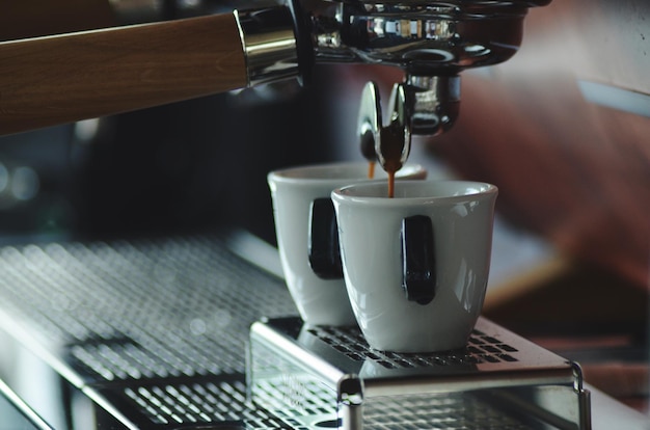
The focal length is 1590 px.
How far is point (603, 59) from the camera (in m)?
0.673
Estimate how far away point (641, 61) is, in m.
0.637
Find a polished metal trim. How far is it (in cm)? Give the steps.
Location: (268, 44)
Opposite edges: (261, 9), (275, 81)
Size in pixels = √((275 − 261)² + (81 − 9)²) = 73 px
True size ≈ 2.7 cm
Depth = focal length × true size / size in pixels = 1590 × 2.7 / 73 = 58.8 cm
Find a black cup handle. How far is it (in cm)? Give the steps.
Location: (418, 259)
Opposite edges: (415, 215), (421, 303)
Size in pixels = √((421 − 415)² + (303 − 215)²) = 88 px
True size ≈ 3.2 cm
Depth = focal length × true size / size in pixels = 1590 × 3.2 / 88 = 57.8 cm
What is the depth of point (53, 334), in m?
0.769
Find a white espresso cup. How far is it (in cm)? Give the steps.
Location: (416, 260)
Opposite edges: (414, 351), (416, 181)
Size in pixels = √((416 − 414)² + (351 − 181)²) = 170 px
True size ≈ 6.2 cm
Depth = focal length × true size / size in pixels = 1590 × 6.2 / 170 = 58.0 cm
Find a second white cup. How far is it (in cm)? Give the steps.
Location: (318, 235)
Opposite edges: (309, 322), (324, 164)
Size in pixels = √((324 − 309)² + (322 − 164)²) = 159 px
True size ≈ 6.5 cm
Depth = focal length × true size / size in pixels = 1590 × 6.5 / 159 = 65.0 cm
